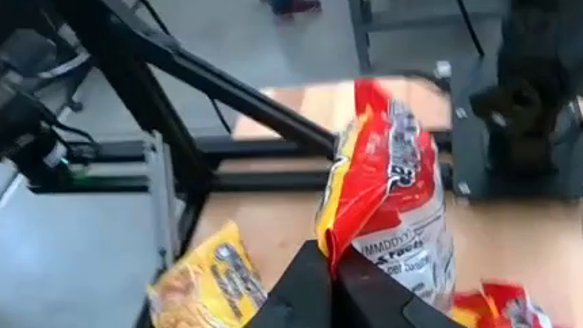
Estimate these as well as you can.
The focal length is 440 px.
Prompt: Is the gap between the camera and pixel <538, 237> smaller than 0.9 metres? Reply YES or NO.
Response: YES.

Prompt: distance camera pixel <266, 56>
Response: Approximately 2.327 metres.

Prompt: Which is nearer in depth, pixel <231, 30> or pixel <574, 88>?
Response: Pixel <574, 88>.

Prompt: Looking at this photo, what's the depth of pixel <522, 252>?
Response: Approximately 0.396 metres.

